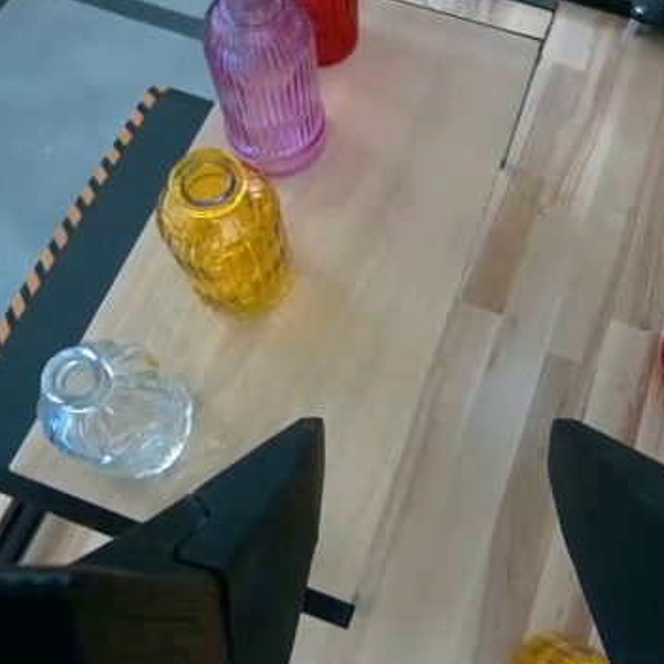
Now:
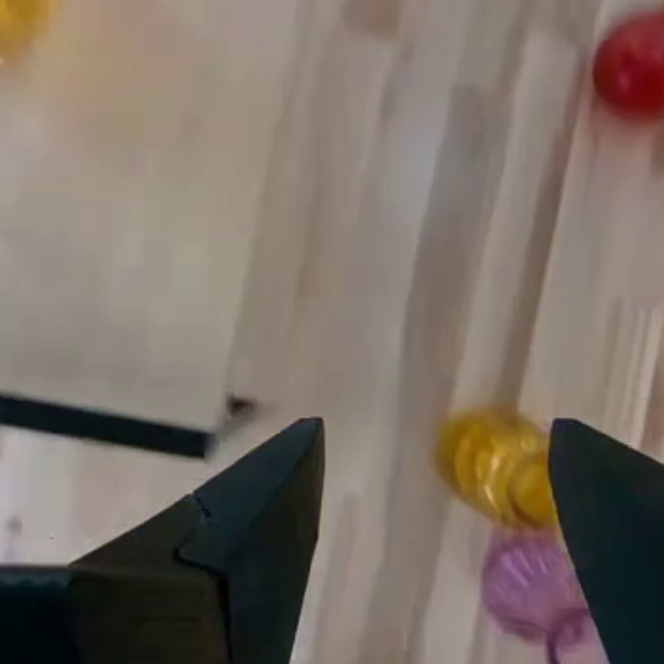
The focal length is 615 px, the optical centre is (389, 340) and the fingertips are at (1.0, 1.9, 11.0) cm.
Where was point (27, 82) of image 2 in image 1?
[261, 336]
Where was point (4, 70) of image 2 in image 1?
[249, 327]
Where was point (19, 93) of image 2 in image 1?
[255, 343]
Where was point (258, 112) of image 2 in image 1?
[412, 371]
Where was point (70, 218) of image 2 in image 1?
[269, 429]
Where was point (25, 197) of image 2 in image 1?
[242, 411]
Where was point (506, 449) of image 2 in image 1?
out of view
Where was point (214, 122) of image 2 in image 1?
[381, 374]
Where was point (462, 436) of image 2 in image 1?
[536, 656]
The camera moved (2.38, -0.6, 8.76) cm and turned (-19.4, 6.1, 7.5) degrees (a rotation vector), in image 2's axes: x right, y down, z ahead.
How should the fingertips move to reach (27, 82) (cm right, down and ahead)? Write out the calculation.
In image 1: (261, 336)
Lens distortion: small
Corrected for the turn = (261, 336) rotated by (19.4, -6.1, -7.5) degrees = (167, 139)
Parallax in x = 167 - 27 = 140 px
Pixels from centre = 167 - 389 = -222 px
Depth = (focal length * move right - pixels from centre * move ahead) / parallax = (615 * 2.38 - (-222) * 8.76) / 140 = (1463.7 - (-1944.72)) / 140 = 3408.42 / 140 = 24.3 cm
Right of the camera ≈ -14.5 cm
Down from the camera ≈ -10.3 cm
From the fingertips = (right, down, depth) - fingertips = (-14.5, -10.3, 24.3) - (1.0, 1.9, 11.0) = (-15.5, -12.2, 13.3) cm
If I closed now, would that point be between the fingertips? no
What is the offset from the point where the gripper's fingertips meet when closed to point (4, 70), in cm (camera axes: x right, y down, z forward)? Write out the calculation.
In image 1: (249, 327)
Lens distortion: small
Corrected for the turn = (249, 327) rotated by (19.4, -6.1, -7.5) degrees = (151, 131)
Parallax in x = 151 - 4 = 147 px
Pixels from centre = 151 - 389 = -238 px
Depth = (focal length * move right - pixels from centre * move ahead) / parallax = (615 * 2.38 - (-238) * 8.76) / 147 = (1463.7 - (-2084.88)) / 147 = 3548.58 / 147 = 24.1 cm
Right of the camera ≈ -15.3 cm
Down from the camera ≈ -10.7 cm
From the fingertips = (right, down, depth) - fingertips = (-15.3, -10.7, 24.1) - (1.0, 1.9, 11.0) = (-16.3, -12.6, 13.1) cm
If I closed now, would that point be between the fingertips? no
